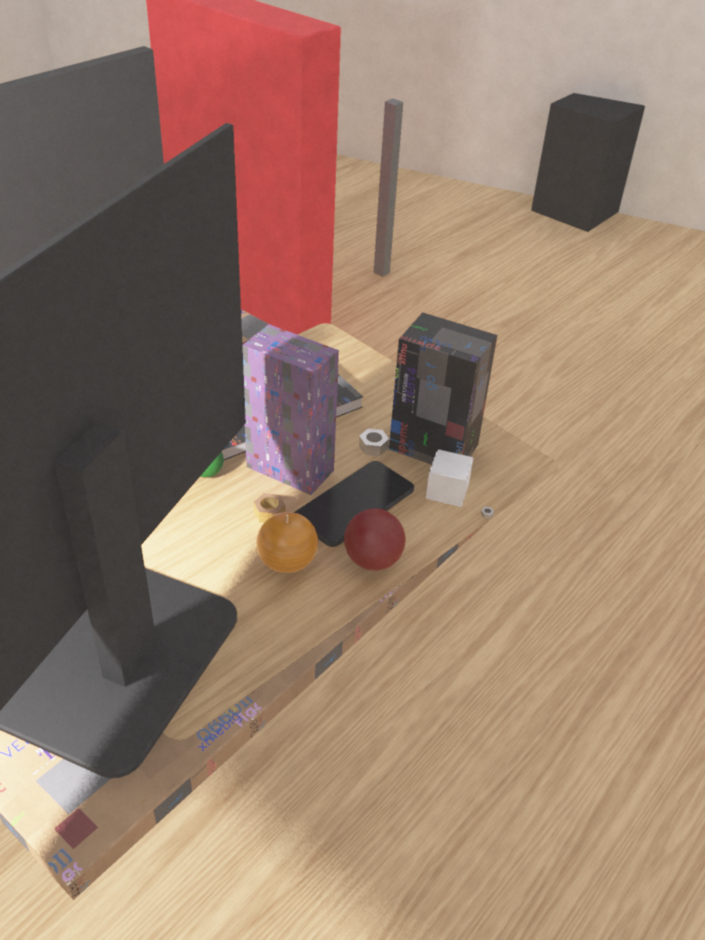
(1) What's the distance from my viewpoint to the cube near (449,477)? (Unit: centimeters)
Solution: 105.5
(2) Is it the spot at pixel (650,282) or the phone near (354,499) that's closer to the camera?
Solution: phone near (354,499)
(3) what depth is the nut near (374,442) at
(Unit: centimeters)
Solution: 116.2
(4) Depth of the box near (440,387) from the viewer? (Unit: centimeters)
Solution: 105.7
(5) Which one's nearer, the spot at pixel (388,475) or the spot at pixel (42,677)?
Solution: spot at pixel (42,677)
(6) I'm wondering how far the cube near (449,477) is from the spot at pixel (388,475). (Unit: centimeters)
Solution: 8.4
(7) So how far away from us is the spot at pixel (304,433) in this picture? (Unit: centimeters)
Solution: 102.7
